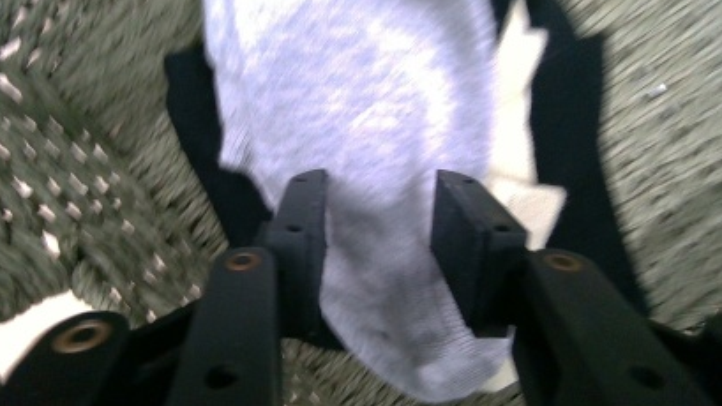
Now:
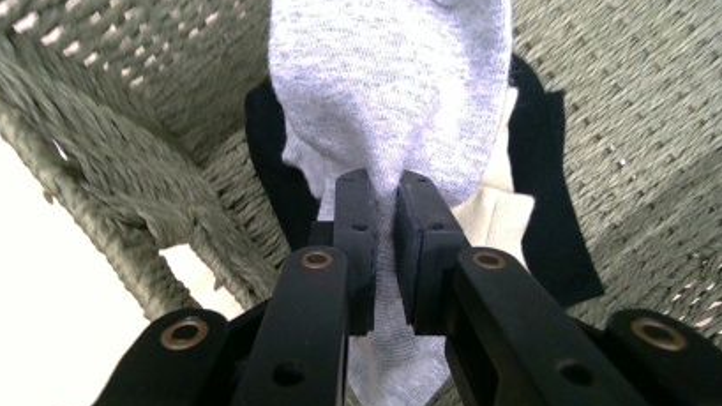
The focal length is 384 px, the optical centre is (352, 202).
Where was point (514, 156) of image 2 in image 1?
[538, 128]
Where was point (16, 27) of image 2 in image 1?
out of view
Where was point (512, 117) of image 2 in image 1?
[537, 73]
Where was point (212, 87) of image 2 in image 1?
[130, 48]
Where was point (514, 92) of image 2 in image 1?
[537, 39]
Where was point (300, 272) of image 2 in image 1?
on the gripper
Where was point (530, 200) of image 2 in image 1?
[559, 193]
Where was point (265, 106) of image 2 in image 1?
[189, 76]
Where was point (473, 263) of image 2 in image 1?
on the gripper
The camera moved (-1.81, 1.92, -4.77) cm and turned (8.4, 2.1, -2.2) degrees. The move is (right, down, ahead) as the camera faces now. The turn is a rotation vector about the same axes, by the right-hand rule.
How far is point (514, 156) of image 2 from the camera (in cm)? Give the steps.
Same point in image 1: (538, 128)
Lens distortion: small
With the camera's turn undone = (538, 128) rotated by (-8.4, -2.1, 2.2) degrees = (520, 193)
Shift in y = 193 − 156 = 37 px
Pixels from centre = 193 − 202 = -9 px
Depth = (focal length × move down − pixels from centre × move ahead) / shift = (384 × 1.92 − (-9) × (-4.77)) / 37 = (737.28 − 42.93) / 37 = 694.35 / 37 = 18.8 cm
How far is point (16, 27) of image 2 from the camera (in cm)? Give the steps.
Same point in image 1: out of view, so can't triangulate
Depth by eye ≈ 12.3 cm
